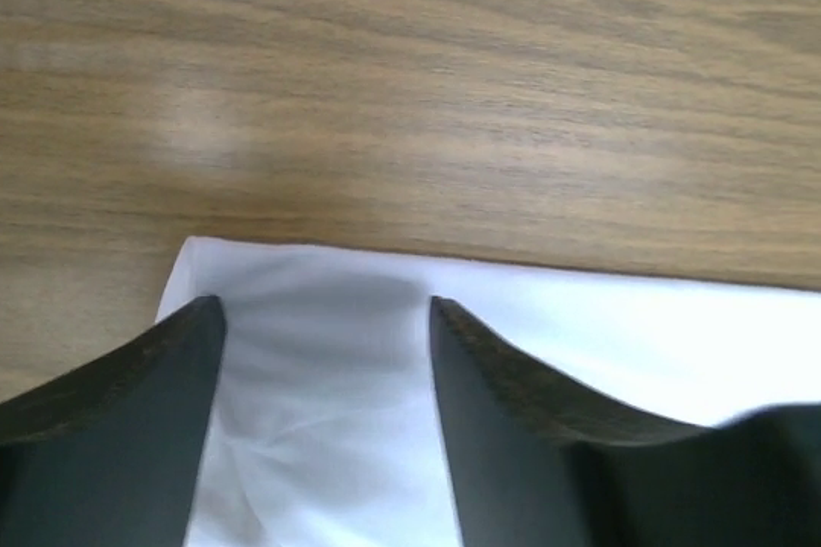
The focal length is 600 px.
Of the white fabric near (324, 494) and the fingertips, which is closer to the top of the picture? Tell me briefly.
The fingertips are nearer the top of the picture than the white fabric near (324, 494).
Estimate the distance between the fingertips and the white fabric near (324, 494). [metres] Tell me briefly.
Close to 0.062 m.
